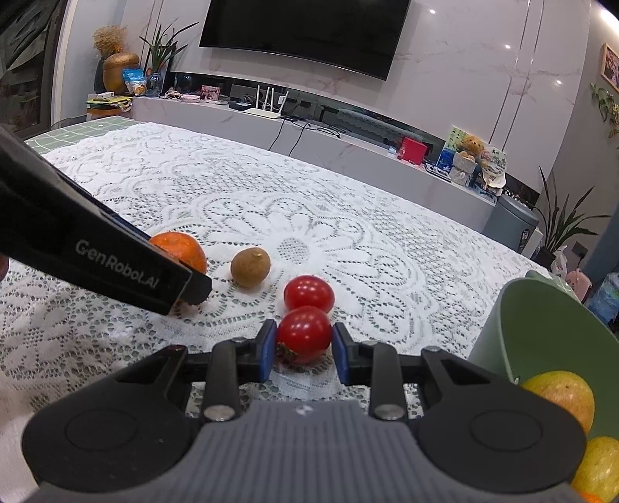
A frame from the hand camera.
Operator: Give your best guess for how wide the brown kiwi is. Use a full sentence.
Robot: Edge to edge, the brown kiwi spans 0.030 m.
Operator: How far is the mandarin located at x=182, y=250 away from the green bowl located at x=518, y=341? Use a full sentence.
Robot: The mandarin and the green bowl sit about 0.226 m from each other.
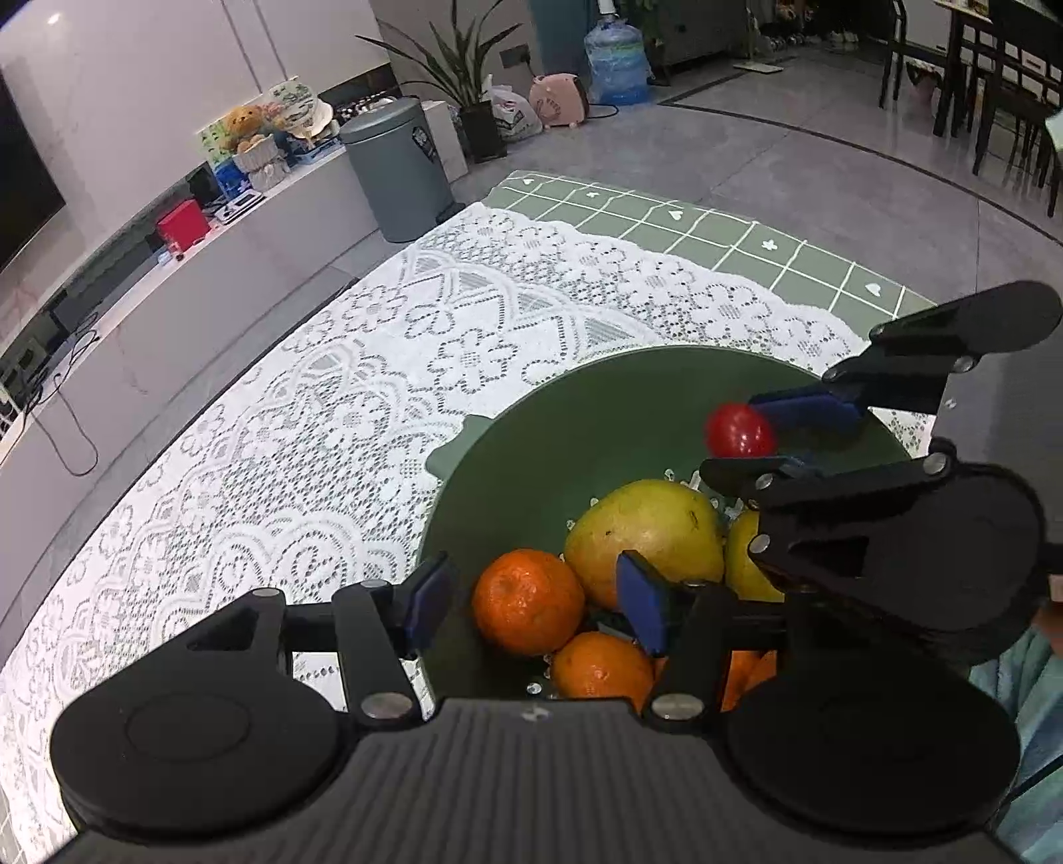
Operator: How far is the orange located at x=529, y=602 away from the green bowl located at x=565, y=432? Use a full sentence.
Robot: The orange and the green bowl sit about 0.078 m from each other.
